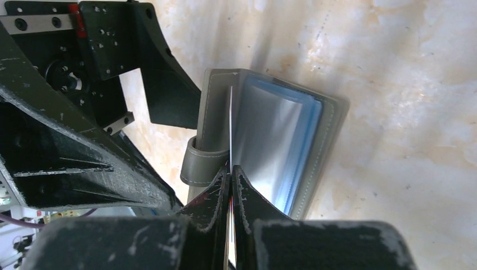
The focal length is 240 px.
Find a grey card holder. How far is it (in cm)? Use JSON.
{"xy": [282, 144], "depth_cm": 17.8}
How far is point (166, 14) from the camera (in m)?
0.285
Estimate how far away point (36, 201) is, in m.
0.130
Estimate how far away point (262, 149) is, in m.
0.192
